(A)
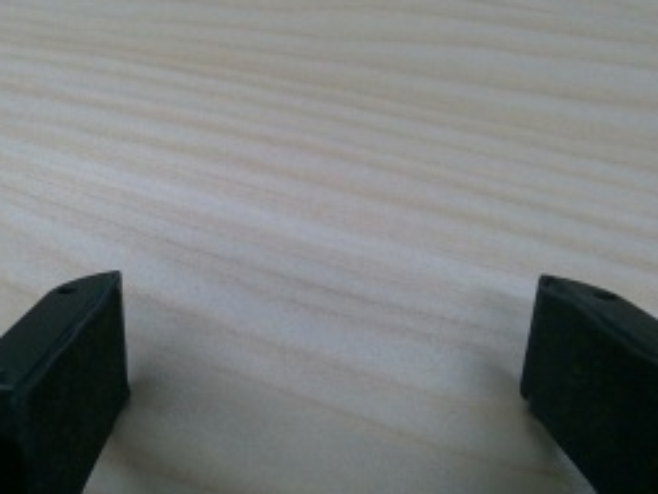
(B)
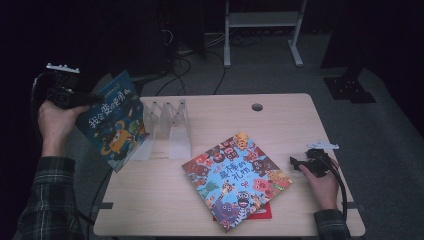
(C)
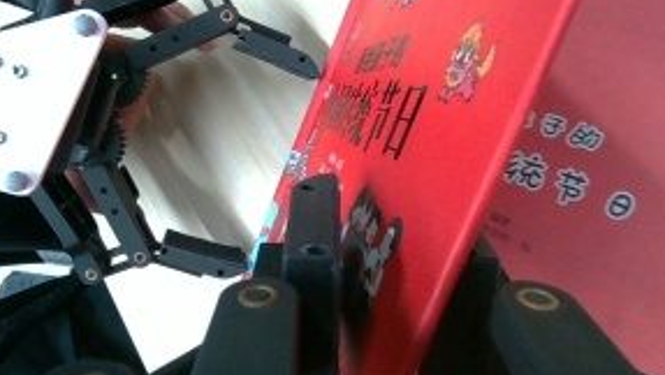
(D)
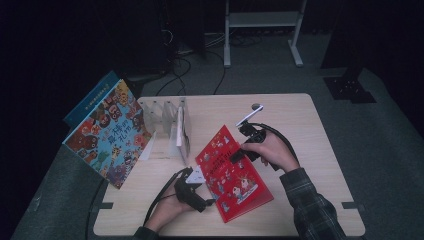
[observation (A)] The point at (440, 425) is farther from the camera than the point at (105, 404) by 26 mm.
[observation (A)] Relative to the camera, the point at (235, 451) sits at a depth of 96 mm.
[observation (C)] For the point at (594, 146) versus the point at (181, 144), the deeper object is the point at (181, 144).
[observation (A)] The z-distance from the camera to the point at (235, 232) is 120 mm.
